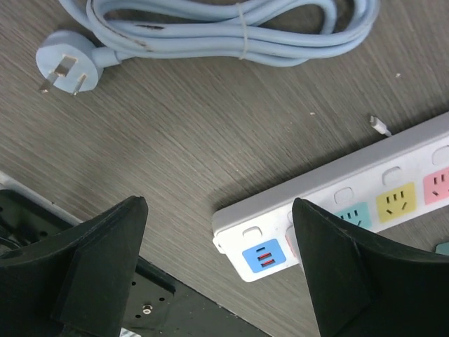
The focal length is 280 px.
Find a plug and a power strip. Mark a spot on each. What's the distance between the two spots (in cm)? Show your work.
Plug: at (66, 56), depth ≈ 16.4 cm
Power strip: at (391, 182), depth ≈ 22.7 cm
Difference across the image ≈ 24.7 cm
Depth difference = 22.7 - 16.4 = 6.3 cm
Total distance = √(difference across the image² + depth difference²) = √(24.7² + 6.3²) = 25.5 cm
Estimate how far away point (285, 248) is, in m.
0.252
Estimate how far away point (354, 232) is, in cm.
9.4
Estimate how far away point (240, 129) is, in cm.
22.6
